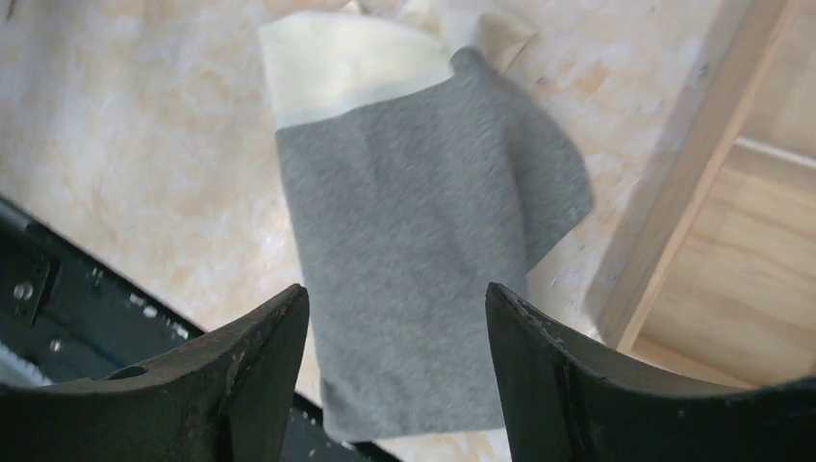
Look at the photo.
### The gripper must shift which way to line up with the grey cloth located at [437, 187], left or right?
Right, no doubt.

### How far off is the grey cloth located at [437, 187] from whoever took this picture?
It's 26.7cm away.

